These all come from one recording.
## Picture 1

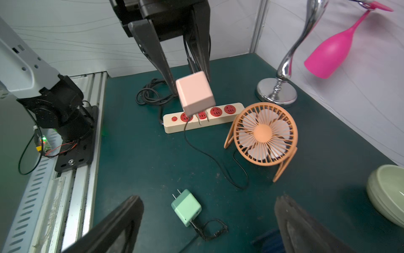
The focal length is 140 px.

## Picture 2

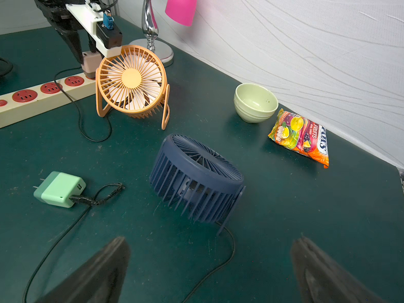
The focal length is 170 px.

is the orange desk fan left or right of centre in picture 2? left
